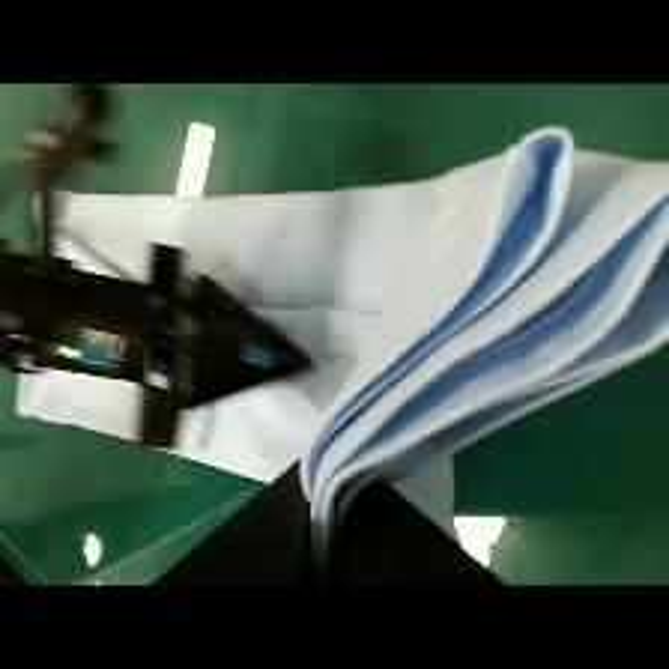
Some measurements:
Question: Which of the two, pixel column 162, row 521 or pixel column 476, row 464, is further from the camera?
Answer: pixel column 162, row 521

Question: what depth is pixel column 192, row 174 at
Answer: 0.518 metres

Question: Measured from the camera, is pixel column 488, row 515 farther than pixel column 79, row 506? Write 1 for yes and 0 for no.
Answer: 0

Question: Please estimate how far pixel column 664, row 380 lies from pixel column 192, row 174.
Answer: 0.352 metres

